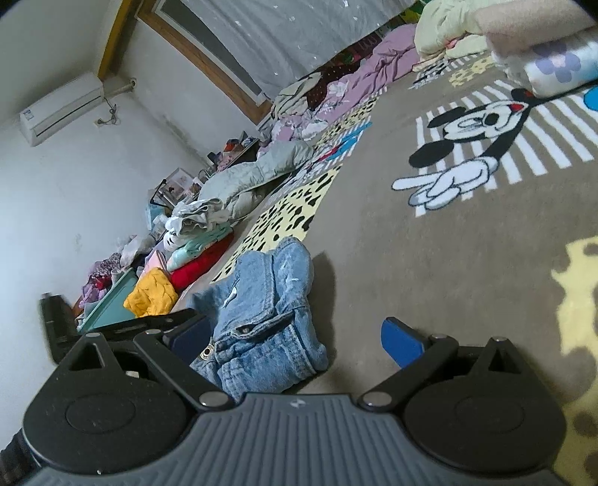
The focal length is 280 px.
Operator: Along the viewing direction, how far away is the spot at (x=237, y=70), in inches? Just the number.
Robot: 65.0
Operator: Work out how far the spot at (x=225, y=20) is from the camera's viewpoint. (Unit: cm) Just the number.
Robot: 127.1
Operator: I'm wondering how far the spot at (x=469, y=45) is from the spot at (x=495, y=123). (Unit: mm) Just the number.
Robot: 542
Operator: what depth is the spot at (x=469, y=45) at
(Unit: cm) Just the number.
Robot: 47.8
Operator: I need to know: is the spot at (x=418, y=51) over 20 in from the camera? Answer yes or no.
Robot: Yes
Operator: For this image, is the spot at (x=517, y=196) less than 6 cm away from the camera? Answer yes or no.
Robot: No
